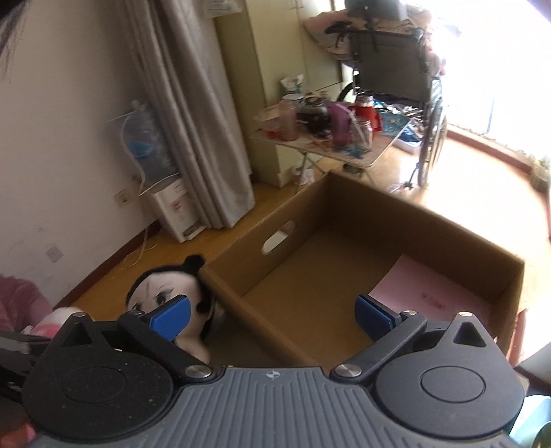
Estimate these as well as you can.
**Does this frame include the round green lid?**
No

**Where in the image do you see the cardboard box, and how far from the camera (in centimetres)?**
[310, 276], 43.1 centimetres

